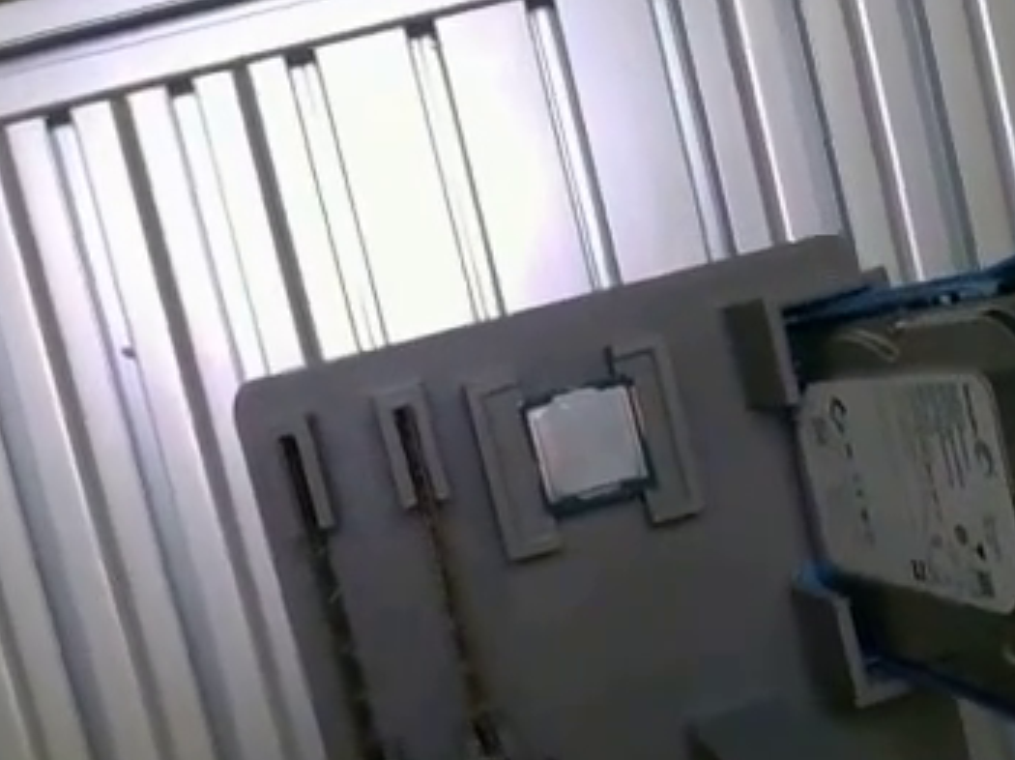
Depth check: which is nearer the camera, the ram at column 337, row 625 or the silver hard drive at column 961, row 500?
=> silver hard drive
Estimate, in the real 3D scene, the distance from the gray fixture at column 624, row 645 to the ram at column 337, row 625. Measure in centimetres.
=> 9.3
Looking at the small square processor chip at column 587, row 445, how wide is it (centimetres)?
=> 3.4
